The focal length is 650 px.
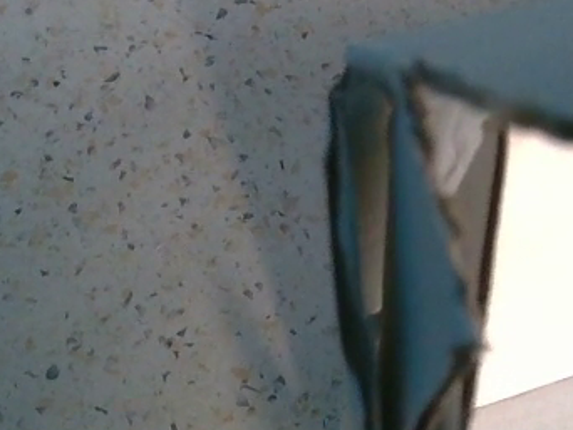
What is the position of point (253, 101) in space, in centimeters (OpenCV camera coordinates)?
(-0.8, -3.0, 17.7)

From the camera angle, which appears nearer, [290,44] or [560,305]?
[560,305]

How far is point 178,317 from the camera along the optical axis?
162 millimetres

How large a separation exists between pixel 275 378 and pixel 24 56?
106 mm

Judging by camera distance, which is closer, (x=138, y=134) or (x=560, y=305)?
(x=560, y=305)

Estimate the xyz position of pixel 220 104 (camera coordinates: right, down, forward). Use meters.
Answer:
(-0.017, -0.029, 0.177)

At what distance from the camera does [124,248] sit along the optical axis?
0.17m

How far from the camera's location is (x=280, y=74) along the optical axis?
17.9cm

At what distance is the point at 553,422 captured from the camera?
0.494 ft

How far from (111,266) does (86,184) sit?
22mm

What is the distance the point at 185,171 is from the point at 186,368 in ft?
0.16

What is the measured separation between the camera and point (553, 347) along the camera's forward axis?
149mm

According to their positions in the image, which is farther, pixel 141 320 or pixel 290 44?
pixel 290 44

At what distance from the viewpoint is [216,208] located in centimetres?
16.9

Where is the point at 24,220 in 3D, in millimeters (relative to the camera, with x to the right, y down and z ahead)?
(-64, 2, 168)

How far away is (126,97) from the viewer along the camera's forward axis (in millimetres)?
177

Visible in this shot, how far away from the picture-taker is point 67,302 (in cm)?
16.3

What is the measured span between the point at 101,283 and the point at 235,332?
1.37 inches

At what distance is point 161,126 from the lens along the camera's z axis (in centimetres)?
17.5

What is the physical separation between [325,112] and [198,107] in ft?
0.11
